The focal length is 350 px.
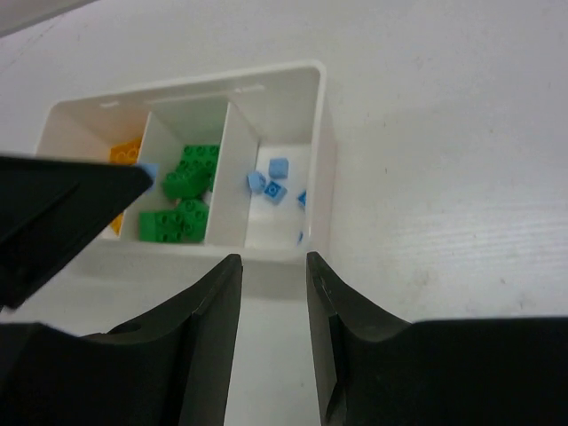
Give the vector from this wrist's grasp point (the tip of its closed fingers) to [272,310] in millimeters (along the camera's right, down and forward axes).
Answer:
(-7, 62, 153)

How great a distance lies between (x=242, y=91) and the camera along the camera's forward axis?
11.00 inches

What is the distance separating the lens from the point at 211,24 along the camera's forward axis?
430 millimetres

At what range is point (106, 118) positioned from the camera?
0.354 m

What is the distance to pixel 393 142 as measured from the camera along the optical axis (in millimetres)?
307

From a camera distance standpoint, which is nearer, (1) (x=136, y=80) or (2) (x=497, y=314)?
(2) (x=497, y=314)

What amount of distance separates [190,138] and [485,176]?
10.84 inches

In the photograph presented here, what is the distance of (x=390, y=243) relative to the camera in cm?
28.3

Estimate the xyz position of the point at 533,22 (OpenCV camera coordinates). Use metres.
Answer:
(0.210, -0.163, 0.294)

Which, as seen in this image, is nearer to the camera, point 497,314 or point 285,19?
point 497,314

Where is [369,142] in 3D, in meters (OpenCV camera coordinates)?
(0.075, -0.066, 0.314)

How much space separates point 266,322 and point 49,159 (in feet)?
0.678

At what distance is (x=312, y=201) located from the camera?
0.214 metres

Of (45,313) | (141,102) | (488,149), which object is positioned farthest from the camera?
(45,313)

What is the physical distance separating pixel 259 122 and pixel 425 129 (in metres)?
0.146

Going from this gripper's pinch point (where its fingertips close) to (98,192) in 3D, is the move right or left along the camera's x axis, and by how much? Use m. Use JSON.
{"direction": "left", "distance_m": 0.085}

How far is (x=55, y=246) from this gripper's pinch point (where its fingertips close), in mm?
96

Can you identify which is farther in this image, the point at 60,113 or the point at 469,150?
the point at 60,113

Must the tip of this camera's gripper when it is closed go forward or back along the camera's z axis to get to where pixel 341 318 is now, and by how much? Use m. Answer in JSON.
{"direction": "back", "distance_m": 0.070}

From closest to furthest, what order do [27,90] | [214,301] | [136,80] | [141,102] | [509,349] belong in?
[509,349]
[214,301]
[141,102]
[136,80]
[27,90]

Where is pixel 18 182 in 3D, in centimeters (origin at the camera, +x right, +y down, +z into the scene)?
(-11.4, -1.4, 14.8)

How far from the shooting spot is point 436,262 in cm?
26.8

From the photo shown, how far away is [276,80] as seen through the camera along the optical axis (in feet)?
0.860

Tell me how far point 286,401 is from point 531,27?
371 millimetres

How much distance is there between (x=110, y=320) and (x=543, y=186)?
15.98 inches

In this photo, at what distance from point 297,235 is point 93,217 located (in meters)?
0.177

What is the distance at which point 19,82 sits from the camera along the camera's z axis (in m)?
0.545
